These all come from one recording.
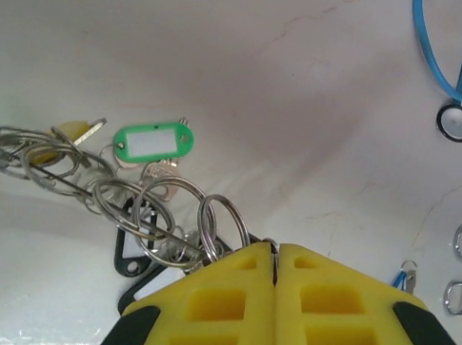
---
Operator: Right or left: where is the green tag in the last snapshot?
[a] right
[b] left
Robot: b
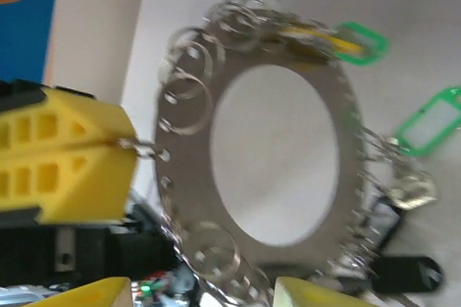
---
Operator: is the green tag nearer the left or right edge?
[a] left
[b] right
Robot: b
